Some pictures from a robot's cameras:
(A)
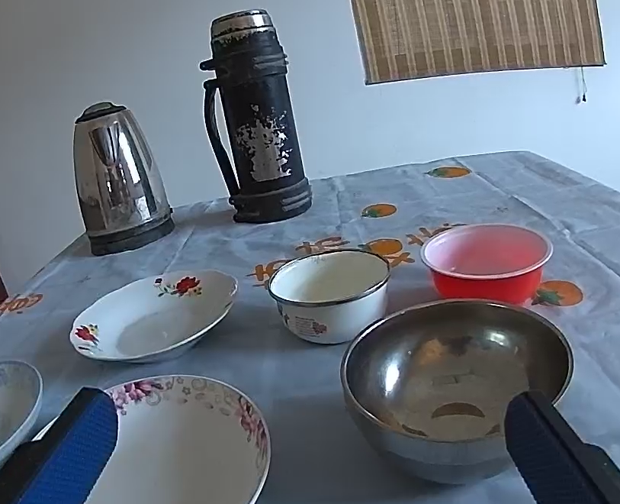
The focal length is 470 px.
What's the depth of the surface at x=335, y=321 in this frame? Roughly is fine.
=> The surface at x=335, y=321 is at a depth of 36 cm.
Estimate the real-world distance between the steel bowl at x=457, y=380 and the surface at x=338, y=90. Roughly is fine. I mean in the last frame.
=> A string stretched from the steel bowl at x=457, y=380 to the surface at x=338, y=90 would measure 181 cm.
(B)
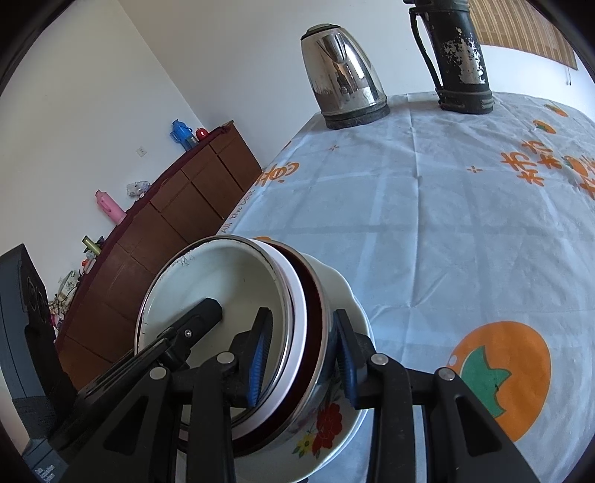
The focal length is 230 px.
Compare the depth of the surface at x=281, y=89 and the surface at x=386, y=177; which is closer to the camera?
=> Comparing the surface at x=281, y=89 and the surface at x=386, y=177, the smaller distance from the camera belongs to the surface at x=386, y=177.
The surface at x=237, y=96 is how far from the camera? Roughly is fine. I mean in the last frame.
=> The estimated depth of the surface at x=237, y=96 from the camera is 173 cm.
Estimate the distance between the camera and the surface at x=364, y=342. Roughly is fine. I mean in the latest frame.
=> From the lens, the surface at x=364, y=342 is about 9 cm away.
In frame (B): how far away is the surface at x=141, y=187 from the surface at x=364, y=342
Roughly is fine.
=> The surface at x=364, y=342 and the surface at x=141, y=187 sit about 222 cm from each other.
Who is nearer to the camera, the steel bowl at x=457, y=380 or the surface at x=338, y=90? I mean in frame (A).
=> Of the steel bowl at x=457, y=380 and the surface at x=338, y=90, the camera is closer to the steel bowl at x=457, y=380.
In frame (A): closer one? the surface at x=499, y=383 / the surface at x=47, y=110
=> Depth-wise, of the surface at x=499, y=383 and the surface at x=47, y=110, the nearer is the surface at x=499, y=383.
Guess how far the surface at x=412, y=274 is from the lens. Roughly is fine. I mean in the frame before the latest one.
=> The range from the camera to the surface at x=412, y=274 is 48 cm.
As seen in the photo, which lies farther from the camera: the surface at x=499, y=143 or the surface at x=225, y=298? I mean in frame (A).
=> Checking the surface at x=499, y=143 against the surface at x=225, y=298, the farther from the camera turns out to be the surface at x=499, y=143.
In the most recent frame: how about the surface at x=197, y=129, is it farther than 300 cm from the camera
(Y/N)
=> N
